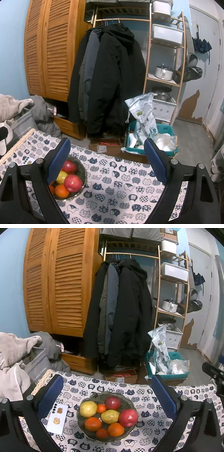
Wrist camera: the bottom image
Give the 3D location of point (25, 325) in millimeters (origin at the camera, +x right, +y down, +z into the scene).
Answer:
(-941, -169, 863)

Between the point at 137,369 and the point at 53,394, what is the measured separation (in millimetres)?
921

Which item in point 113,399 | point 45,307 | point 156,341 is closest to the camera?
point 113,399

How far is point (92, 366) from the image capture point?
0.966 meters

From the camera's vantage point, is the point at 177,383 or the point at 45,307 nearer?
the point at 177,383

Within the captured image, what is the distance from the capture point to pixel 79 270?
596mm

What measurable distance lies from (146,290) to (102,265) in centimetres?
45.0

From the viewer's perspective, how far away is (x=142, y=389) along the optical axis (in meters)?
0.481

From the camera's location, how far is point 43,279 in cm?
63.7

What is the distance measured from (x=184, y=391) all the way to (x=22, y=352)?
3.261ft

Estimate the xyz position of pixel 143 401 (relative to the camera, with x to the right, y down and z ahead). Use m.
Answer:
(0.154, 0.286, 0.424)

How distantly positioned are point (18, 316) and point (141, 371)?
129.6 cm

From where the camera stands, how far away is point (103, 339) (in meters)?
0.707

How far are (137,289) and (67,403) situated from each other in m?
0.763

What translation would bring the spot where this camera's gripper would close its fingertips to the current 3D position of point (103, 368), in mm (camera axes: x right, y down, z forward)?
(-82, 248, 897)

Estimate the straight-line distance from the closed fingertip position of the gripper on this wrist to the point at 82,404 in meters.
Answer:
0.328

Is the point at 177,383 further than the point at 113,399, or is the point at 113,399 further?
the point at 177,383

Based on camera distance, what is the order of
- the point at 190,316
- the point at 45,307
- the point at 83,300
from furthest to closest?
the point at 190,316, the point at 45,307, the point at 83,300

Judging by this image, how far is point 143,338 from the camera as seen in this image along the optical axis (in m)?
0.712

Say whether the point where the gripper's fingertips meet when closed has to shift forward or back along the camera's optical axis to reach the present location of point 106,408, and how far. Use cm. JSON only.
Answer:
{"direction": "forward", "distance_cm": 24.6}

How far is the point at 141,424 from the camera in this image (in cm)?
31.8

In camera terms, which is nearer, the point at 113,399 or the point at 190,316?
the point at 113,399

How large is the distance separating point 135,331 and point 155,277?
0.676 metres

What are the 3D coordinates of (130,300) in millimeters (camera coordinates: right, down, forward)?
(113, -242, 610)

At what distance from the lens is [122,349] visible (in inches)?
27.74

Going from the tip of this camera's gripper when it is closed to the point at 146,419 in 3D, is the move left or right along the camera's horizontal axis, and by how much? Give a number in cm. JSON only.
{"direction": "right", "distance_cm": 15.7}

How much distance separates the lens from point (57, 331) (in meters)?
0.853
